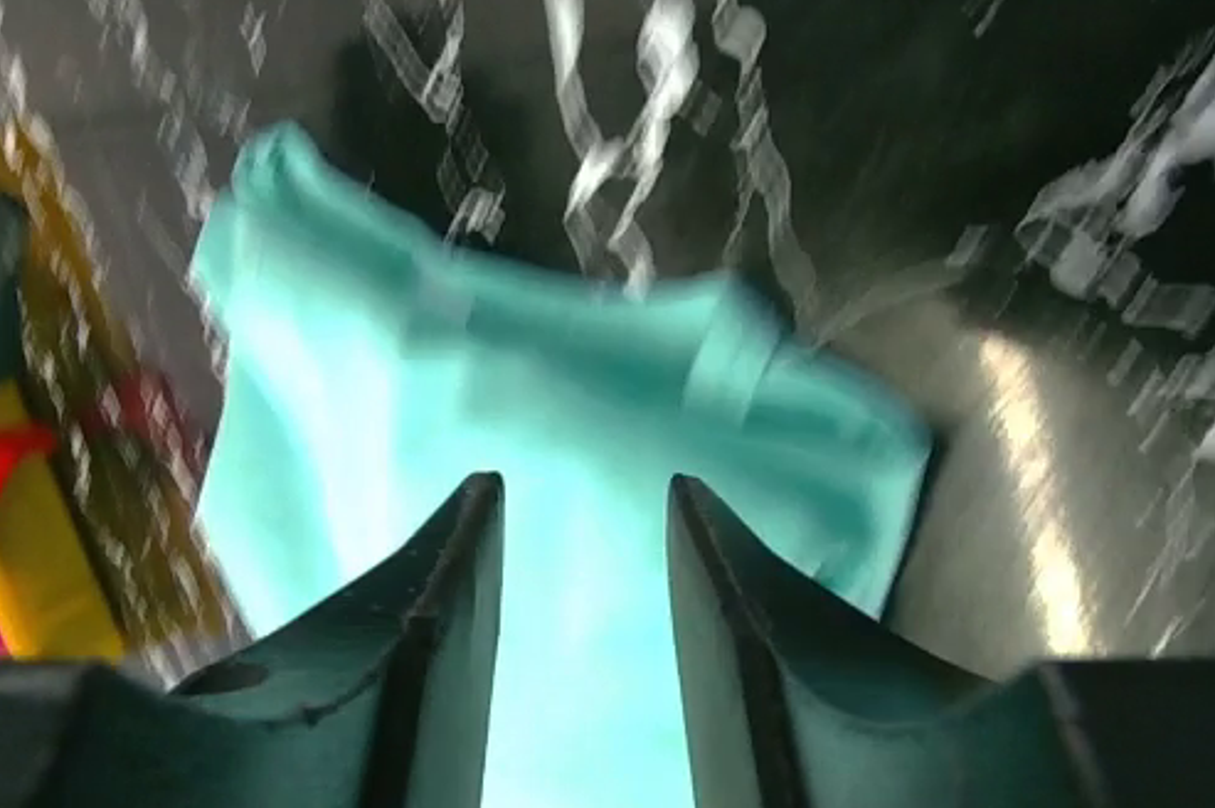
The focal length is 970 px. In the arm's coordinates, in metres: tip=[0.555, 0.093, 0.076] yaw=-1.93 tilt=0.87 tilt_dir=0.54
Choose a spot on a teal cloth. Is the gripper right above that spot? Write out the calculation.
Teal cloth: at (400, 360)
Where the gripper would land: (796, 384)
Offset right in the picture ≈ -0.092 m
Offset up in the picture ≈ -0.010 m (measured in the arm's xy plane; from this camera angle, the point appears above the landing spot)
Picture right, in the arm's axes = (cos(yaw), sin(yaw)) = (cos(-1.93), sin(-1.93)) = (-0.352, -0.936)
Picture up, in the arm's axes = (-sin(yaw), cos(yaw)) = (0.936, -0.352)
Move = offset right × picture right + offset up × picture up = -0.092 × (-0.352, -0.936) + (-0.010) × (0.936, -0.352) = (0.023, 0.090) m
Target = tip + move = (0.555, 0.093) + (0.023, 0.090) = (0.578, 0.183) m
Distance to move = √(0.023² + 0.090²) = 0.093 m
Lined up (within 0.02 m)? 0.093 ≥ 0.02, so no
